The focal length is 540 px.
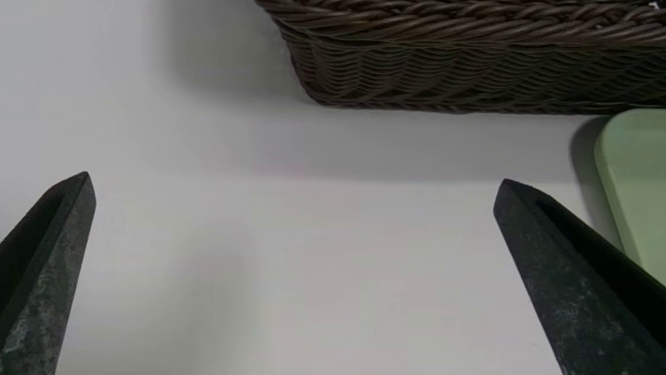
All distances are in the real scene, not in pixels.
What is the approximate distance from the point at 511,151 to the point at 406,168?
0.062m

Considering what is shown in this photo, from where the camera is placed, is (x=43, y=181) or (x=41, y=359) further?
(x=43, y=181)

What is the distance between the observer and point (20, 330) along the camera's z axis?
73 millimetres

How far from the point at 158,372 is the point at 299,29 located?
16.4cm

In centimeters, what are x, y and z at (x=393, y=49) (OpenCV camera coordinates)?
(2.6, -6.1, 25.1)

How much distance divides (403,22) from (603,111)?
0.576ft

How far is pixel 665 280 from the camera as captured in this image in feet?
0.959

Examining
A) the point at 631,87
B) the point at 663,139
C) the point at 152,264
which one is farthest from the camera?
the point at 663,139

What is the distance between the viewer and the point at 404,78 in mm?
291

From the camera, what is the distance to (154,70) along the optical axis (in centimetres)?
32.4

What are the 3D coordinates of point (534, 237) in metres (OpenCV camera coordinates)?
(0.039, 0.010, 0.113)

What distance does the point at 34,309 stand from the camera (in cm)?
7.9

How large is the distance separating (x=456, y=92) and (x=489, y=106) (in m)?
0.030

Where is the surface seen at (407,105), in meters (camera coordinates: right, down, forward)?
(0.041, -0.047, 0.325)

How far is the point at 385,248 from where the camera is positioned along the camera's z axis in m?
0.282

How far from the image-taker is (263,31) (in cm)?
35.2

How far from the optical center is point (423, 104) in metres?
0.322

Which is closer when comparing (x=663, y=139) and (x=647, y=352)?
(x=647, y=352)

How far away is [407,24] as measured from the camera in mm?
226

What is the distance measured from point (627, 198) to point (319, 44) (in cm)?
19.0

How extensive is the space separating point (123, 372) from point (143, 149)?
0.123 meters

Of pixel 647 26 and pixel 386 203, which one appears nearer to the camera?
pixel 647 26

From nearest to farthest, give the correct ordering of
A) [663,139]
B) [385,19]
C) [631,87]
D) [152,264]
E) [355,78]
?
[385,19] < [152,264] < [355,78] < [631,87] < [663,139]
